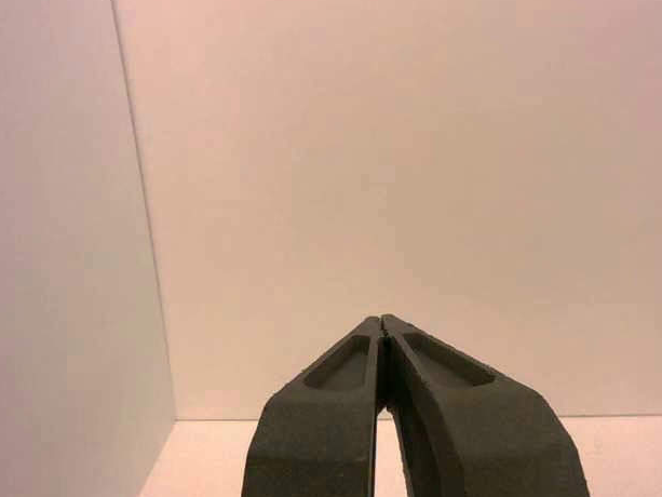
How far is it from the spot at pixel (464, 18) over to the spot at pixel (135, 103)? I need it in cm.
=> 37.4 centimetres.
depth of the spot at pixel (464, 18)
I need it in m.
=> 0.483 metres.
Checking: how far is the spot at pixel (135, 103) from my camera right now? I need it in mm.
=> 542 millimetres.
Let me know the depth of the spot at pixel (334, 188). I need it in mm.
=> 555 millimetres.
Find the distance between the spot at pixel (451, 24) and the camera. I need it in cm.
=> 48.6 centimetres.
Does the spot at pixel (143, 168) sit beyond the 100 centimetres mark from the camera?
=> No.
